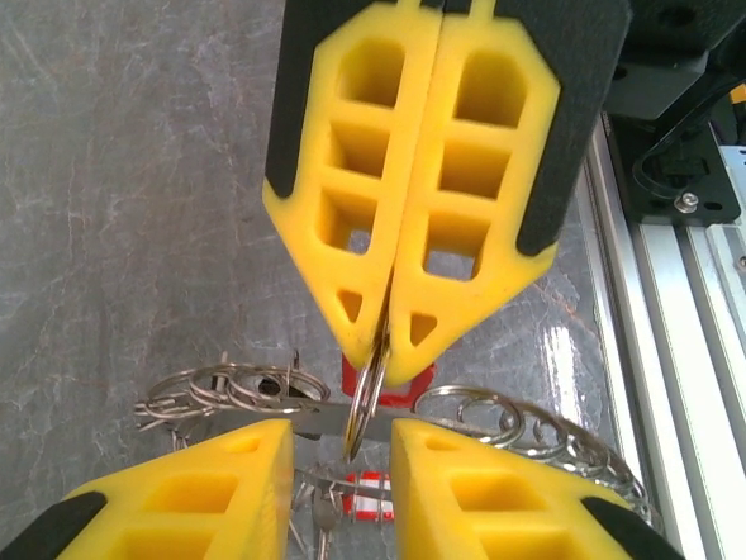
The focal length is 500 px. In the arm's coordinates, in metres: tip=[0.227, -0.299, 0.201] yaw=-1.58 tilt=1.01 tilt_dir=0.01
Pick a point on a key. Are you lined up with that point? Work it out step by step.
Key: pixel (324, 521)
Spot straight below the gripper: (356, 520)
Gap right in the picture ≈ -0.016 m
Gap up in the picture ≈ -0.001 m
Picture right, in the arm's axes = (cos(yaw), sin(yaw)) = (cos(-1.58), sin(-1.58)) = (-0.009, -1.000)
Picture up, in the arm's axes = (-sin(yaw), cos(yaw)) = (1.000, -0.009)
Move = gap right · picture right + gap up · picture up = -0.016 · (-0.009, -1.000) + (-0.001) · (1.000, -0.009) = (-0.001, 0.016) m
Target = tip + move = (0.227, -0.299) + (-0.001, 0.016) = (0.226, -0.283) m
Length of the move = √((-0.001)² + 0.016²) = 0.016 m
Lined up (within 0.02 m)? 0.016 < 0.02, so yes
